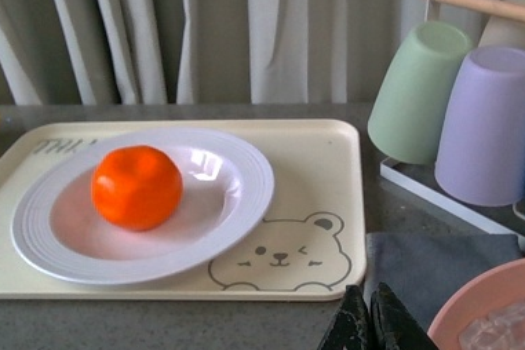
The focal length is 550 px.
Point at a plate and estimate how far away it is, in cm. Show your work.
Position in the image: (62, 236)
Edge pixels: (11, 234), (274, 178)
Size in pixels = √((274 − 11)² + (234 − 178)²) = 269 px
Physical size ≈ 21.9 cm
Distance from the camera = focal length × physical size / size in pixels = 550 × 21.9 / 269 = 44.8 cm
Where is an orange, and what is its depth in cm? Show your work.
Position in the image: (135, 181)
Edge pixels: (96, 167), (175, 206)
Size in pixels = √((175 − 96)² + (206 − 167)²) = 88 px
Physical size ≈ 7.3 cm
Distance from the camera = focal length × physical size / size in pixels = 550 × 7.3 / 88 = 45.6 cm
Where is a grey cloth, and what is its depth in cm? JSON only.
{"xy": [423, 268], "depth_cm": 42.4}
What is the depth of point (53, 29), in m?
0.67
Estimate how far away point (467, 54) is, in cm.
40.4
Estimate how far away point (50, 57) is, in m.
0.70
